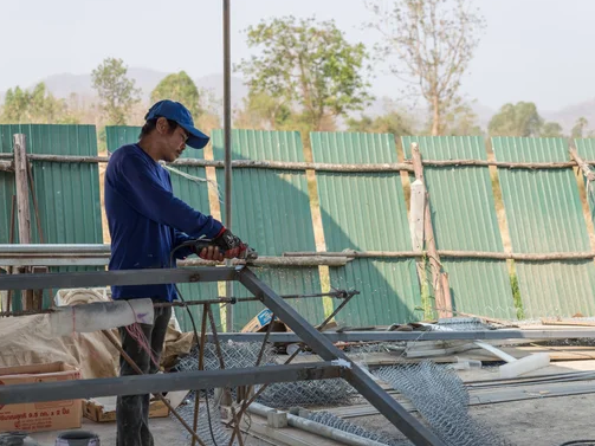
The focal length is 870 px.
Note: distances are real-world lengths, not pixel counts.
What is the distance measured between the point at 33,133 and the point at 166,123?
5671 millimetres

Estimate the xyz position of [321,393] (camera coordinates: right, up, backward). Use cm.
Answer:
(19, -136, -691)

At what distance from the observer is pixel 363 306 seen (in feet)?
36.1

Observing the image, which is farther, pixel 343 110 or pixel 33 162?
pixel 343 110

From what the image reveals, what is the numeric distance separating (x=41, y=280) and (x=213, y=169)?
23.0 ft

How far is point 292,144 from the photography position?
37.0 feet

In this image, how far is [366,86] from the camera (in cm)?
2437

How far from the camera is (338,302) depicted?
40.4ft

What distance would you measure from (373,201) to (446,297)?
159 centimetres

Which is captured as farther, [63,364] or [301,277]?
[301,277]

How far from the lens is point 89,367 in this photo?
23.7ft

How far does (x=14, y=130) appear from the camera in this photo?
31.5 ft

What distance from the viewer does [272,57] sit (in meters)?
25.3

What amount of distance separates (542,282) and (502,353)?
11.2 feet

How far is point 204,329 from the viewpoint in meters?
4.24

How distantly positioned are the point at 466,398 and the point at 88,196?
5211 mm

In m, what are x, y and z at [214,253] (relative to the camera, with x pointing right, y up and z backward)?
(-0.41, -0.15, -4.25)

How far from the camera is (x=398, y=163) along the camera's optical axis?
1170 centimetres

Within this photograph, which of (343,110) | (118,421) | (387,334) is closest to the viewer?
(118,421)

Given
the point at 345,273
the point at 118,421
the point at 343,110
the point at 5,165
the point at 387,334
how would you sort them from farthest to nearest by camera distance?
the point at 343,110 > the point at 345,273 > the point at 5,165 > the point at 387,334 > the point at 118,421

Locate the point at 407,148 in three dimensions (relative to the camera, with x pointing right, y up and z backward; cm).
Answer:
(150, 102, -1185)

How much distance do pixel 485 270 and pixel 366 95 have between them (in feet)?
43.2

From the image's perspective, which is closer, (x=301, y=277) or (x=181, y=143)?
(x=181, y=143)
